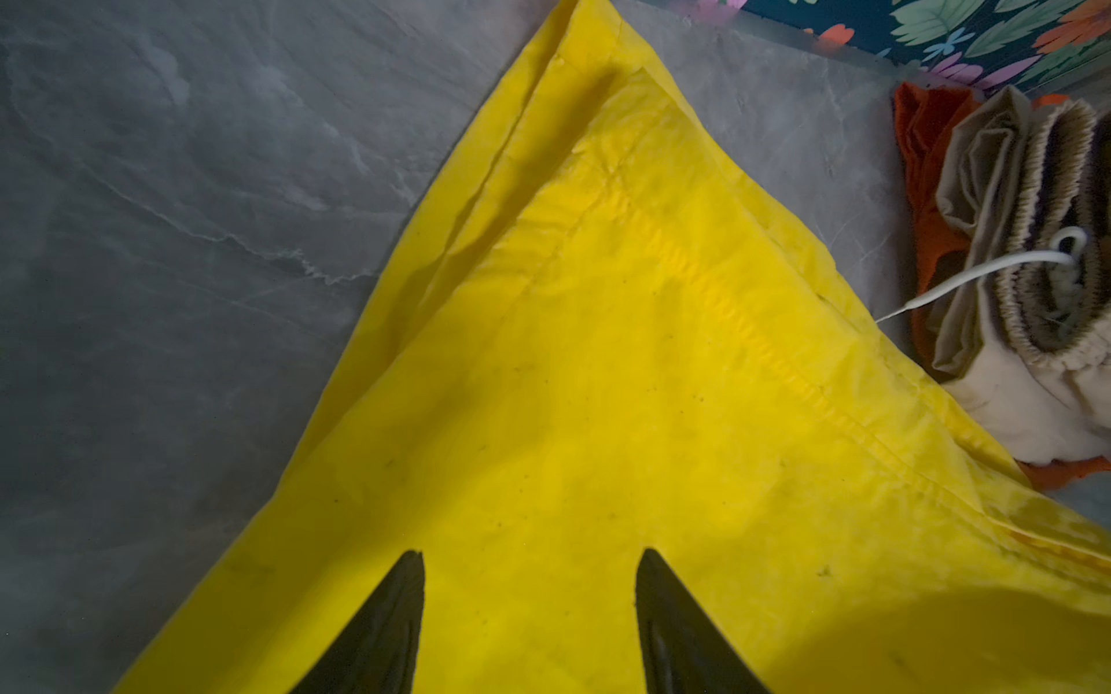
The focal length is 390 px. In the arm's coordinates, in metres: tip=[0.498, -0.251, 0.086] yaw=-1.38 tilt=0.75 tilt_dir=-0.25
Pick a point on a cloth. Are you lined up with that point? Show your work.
Cloth: at (622, 374)
Where the gripper would land if lowered vertically: (472, 524)
Gap right in the picture ~ 0.055 m
Gap up in the picture ~ 0.054 m
Picture right, in the arm's axes = (cos(yaw), sin(yaw)) = (cos(-1.38), sin(-1.38)) = (0.190, -0.982)
Picture up, in the arm's axes = (-sin(yaw), cos(yaw)) = (0.982, 0.190)
Move = gap right * picture right + gap up * picture up = 0.055 * (0.190, -0.982) + 0.054 * (0.982, 0.190) = (0.063, -0.044) m
New position = tip + move = (0.498, -0.251) + (0.063, -0.044) = (0.561, -0.295) m
Length of the move = sqrt(0.063**2 + (-0.044)**2) = 0.077 m
Lined up (within 0.02 m)? 0.077 >= 0.02, so no
